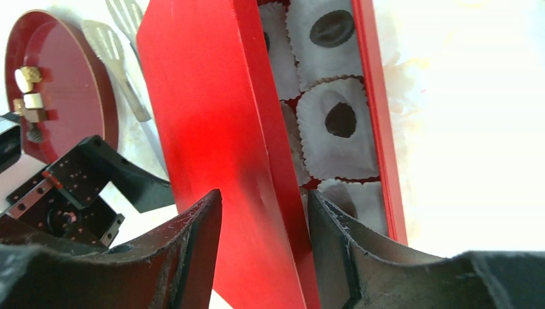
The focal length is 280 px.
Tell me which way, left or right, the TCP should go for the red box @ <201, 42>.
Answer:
left
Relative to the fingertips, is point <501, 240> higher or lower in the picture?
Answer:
lower
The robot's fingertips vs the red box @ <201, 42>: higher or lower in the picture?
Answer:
lower
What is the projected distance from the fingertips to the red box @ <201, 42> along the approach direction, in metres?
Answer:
0.065
